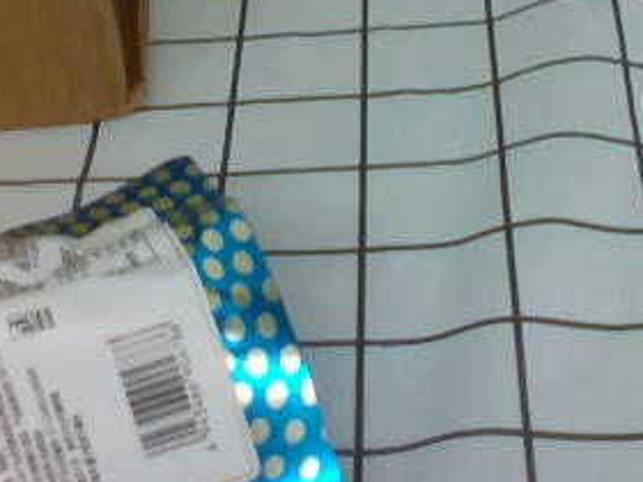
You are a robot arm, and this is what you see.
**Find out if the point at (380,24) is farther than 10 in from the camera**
Yep

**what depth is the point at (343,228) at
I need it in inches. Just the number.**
17.7

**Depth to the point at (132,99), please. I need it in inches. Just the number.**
19.6

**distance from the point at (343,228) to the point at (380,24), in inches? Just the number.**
4.3

